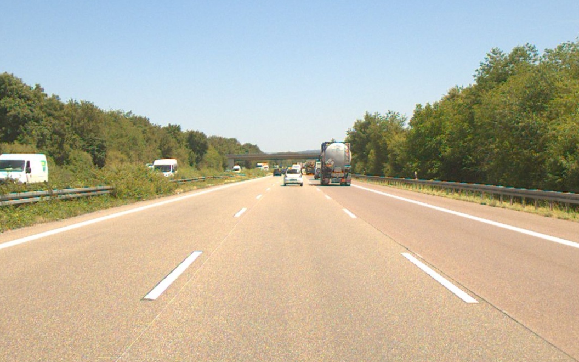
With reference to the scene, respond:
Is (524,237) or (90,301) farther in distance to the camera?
(524,237)

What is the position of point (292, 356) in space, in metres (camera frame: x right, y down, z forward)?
(0.02, 1.37, 7.28)

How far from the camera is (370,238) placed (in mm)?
19603

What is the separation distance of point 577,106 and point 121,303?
41.6 metres

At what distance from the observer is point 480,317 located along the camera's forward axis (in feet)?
30.1

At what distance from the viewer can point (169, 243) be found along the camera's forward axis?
17.9m

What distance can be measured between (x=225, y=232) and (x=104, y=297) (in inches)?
406

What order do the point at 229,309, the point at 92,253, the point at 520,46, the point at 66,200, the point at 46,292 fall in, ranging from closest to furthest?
the point at 229,309, the point at 46,292, the point at 92,253, the point at 66,200, the point at 520,46

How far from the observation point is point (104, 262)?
47.2 feet

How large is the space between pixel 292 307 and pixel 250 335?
170 cm

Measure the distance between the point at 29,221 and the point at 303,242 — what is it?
29.9ft

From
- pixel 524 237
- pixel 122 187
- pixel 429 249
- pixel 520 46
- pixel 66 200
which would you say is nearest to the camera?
pixel 429 249

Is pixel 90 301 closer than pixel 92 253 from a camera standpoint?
Yes

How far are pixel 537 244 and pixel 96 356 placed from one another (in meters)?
12.7

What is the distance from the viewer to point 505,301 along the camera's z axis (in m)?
10.4

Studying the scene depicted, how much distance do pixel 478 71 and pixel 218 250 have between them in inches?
2598

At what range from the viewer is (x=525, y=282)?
12.1 m

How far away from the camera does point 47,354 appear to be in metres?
7.25

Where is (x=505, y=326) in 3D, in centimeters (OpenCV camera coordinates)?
(212, 136, 870)

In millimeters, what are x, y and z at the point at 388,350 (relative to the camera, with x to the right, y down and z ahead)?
(840, 1368, 7506)

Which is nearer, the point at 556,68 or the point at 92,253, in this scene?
the point at 92,253

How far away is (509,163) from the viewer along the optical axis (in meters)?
60.2

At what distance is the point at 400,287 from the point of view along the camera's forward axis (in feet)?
37.4
